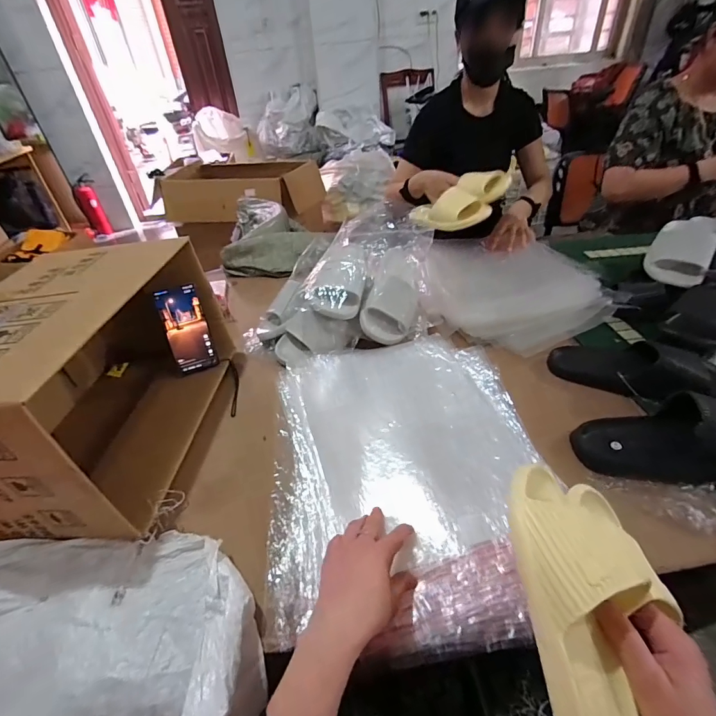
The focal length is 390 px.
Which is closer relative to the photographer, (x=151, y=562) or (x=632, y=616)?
(x=632, y=616)

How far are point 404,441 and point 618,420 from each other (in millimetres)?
332

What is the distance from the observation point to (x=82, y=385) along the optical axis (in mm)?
755

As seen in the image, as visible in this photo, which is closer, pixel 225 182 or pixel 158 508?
pixel 158 508

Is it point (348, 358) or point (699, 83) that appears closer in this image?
point (348, 358)

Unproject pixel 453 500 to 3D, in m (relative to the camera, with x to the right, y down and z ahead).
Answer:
(0.124, 0.184, 0.505)

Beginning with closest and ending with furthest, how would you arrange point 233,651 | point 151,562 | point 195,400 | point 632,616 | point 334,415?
point 632,616 < point 233,651 < point 151,562 < point 334,415 < point 195,400

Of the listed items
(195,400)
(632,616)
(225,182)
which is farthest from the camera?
(225,182)

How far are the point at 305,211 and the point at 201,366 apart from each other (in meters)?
1.993

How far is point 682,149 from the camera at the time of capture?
123.2cm

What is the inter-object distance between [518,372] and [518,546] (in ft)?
1.421

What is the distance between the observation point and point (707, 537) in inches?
19.13

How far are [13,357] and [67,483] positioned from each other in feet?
0.488

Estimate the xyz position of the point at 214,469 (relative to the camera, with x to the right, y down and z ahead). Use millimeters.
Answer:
(-219, 171, 593)

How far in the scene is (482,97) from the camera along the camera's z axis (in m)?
1.160

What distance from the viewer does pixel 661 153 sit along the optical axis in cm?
123.0

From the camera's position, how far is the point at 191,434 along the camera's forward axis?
0.647 m

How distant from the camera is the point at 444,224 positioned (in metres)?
1.039

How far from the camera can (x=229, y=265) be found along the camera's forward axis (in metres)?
1.108

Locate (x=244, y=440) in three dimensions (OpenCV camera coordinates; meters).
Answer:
(-0.186, 0.135, 0.636)

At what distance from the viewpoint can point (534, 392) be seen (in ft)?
2.212

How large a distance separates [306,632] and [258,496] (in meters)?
0.229

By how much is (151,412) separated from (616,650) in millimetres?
676
